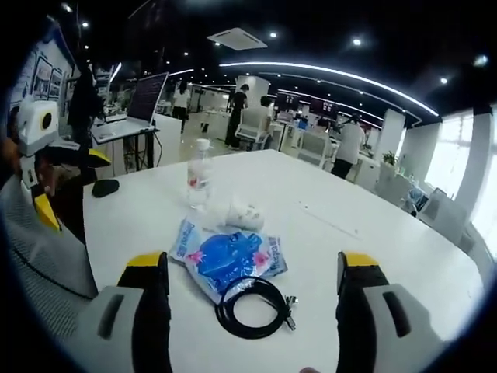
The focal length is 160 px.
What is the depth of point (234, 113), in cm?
357.6
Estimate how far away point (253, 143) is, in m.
3.167
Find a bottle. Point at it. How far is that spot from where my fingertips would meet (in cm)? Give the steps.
Where the fingertips would meet: at (265, 250), depth ≈ 12.8 cm
Bottle: at (199, 186), depth ≈ 37.8 cm
Ahead = object depth - fingertip depth = 37.8 - 12.8 = 25.0 cm
Right of the fingertips ≈ -13.6 cm
Down from the fingertips ≈ -5.0 cm
Total distance = √(ahead² + right² + down²) = √(25.0² + (-13.6)² + (-5.0)²) = 28.9 cm
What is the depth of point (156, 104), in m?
0.536
